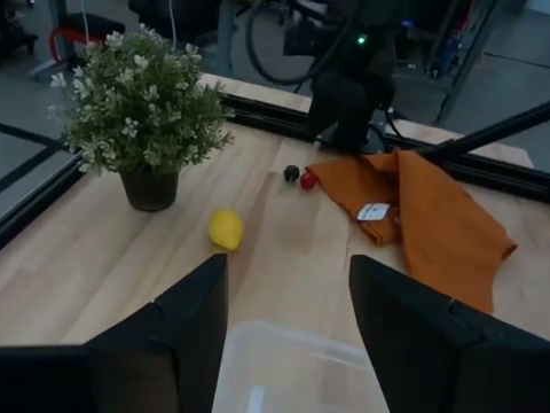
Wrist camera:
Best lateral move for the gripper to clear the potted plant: right.
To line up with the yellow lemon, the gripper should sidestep left.
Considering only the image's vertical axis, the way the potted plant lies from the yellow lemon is up.
